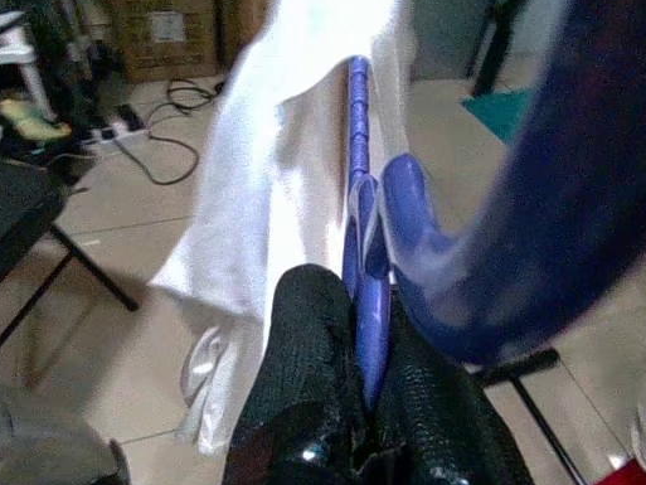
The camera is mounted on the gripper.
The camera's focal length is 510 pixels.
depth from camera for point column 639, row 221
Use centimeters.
5.7 centimeters.
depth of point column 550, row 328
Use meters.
Close to 0.064 meters.
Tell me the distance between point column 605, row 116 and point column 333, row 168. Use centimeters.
Approximately 11.7 centimeters.
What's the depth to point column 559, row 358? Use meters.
The camera is 1.111 meters from point column 559, row 358.
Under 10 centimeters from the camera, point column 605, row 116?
yep
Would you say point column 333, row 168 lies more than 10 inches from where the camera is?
nope
